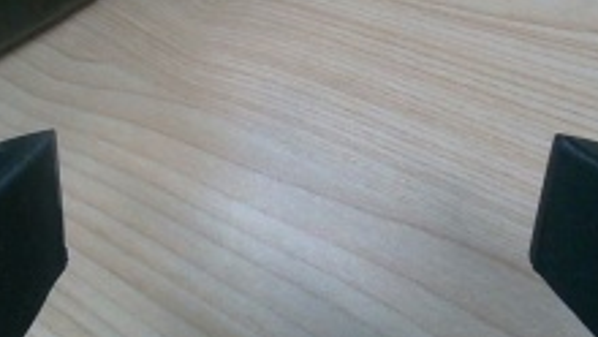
> Say whether the surface at [414, 36] is located less than 36 cm from the camera that shot this. (yes/no)
yes
> How far does the surface at [512, 202] lie from the point of view of this shot (cm)? Digits only.
15.7
> Check the photo: how much farther is the surface at [74, 183] than the surface at [42, 137] (cm)? Digits only.
8.1
> Find the depth of the surface at [235, 218]. (in cm) Digits only.
15.9
